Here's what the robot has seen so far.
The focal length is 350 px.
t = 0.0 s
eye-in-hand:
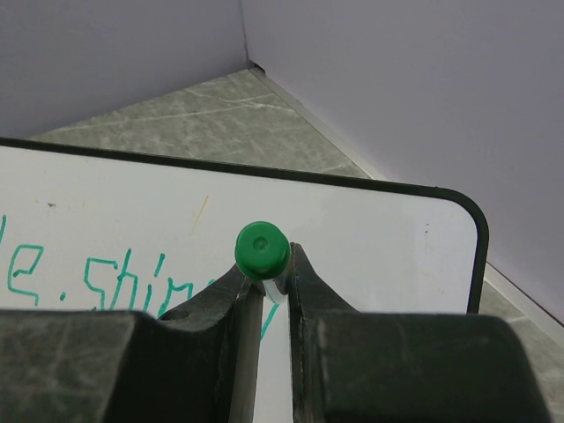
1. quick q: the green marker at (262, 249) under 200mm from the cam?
yep
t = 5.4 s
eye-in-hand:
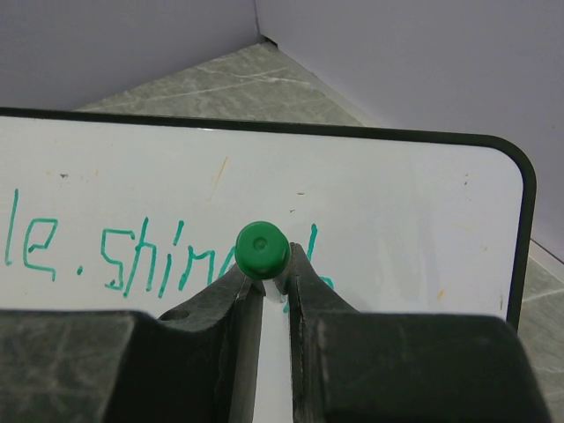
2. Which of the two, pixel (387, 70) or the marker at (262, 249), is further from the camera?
pixel (387, 70)
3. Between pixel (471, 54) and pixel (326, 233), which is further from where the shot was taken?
pixel (471, 54)
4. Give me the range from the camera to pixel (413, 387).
30mm
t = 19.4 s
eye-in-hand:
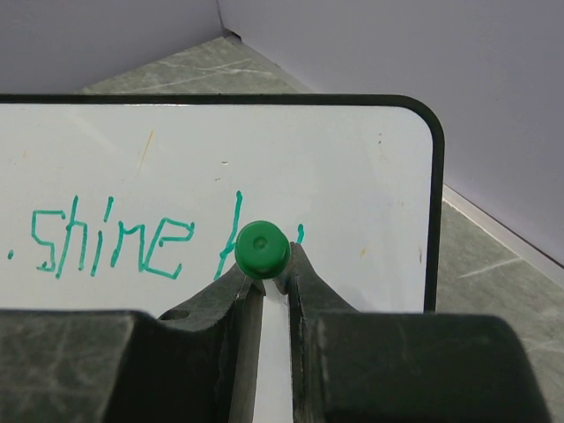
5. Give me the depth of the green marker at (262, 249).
93mm
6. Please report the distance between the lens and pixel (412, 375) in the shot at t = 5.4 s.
31mm
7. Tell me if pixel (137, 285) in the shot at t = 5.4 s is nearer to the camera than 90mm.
nope
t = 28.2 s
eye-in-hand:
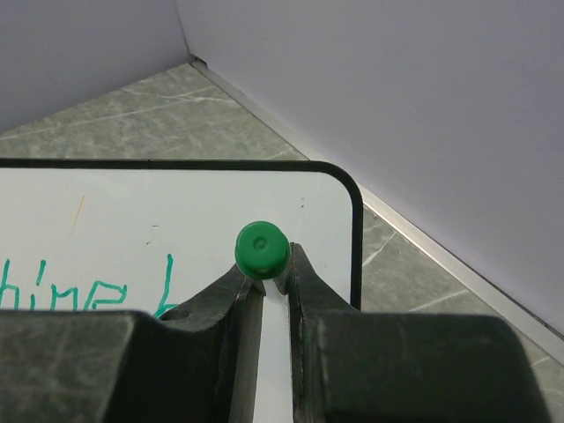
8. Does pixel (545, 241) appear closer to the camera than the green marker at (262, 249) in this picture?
nope
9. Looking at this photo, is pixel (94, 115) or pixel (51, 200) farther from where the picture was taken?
pixel (94, 115)
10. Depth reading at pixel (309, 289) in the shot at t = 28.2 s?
96mm
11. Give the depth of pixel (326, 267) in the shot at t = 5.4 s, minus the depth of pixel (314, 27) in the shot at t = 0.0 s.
-323mm
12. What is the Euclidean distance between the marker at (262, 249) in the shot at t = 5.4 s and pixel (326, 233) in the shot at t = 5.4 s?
96mm
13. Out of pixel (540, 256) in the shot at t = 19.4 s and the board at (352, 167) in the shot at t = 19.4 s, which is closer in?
the board at (352, 167) in the shot at t = 19.4 s
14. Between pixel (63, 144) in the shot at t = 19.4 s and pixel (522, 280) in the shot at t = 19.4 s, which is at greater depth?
pixel (522, 280) in the shot at t = 19.4 s
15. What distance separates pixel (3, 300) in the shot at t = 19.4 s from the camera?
213mm
